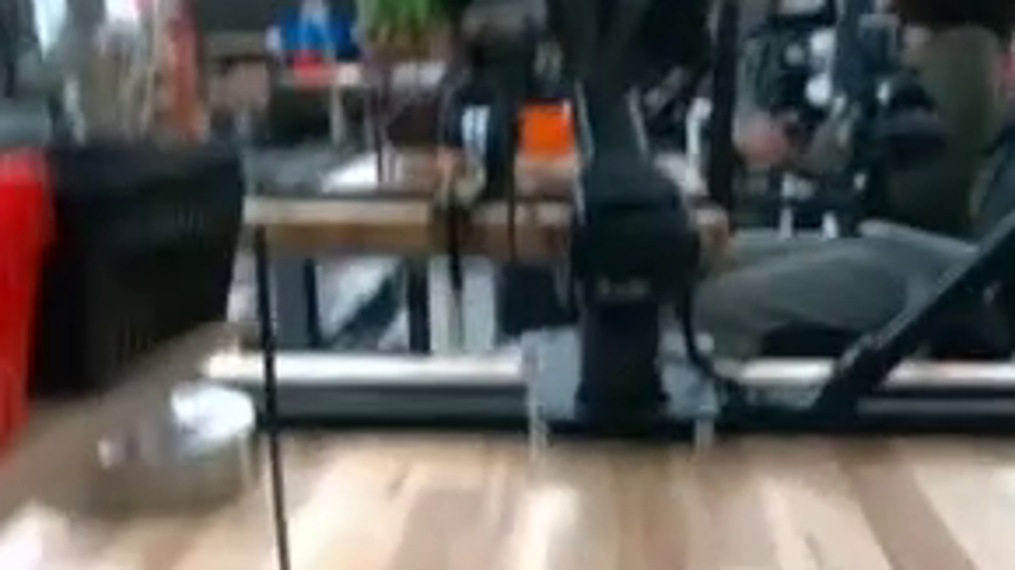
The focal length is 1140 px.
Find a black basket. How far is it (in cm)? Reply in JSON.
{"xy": [148, 201], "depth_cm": 33.6}
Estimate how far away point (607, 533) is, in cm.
61.8
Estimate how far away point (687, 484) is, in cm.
68.9
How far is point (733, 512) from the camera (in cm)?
64.9
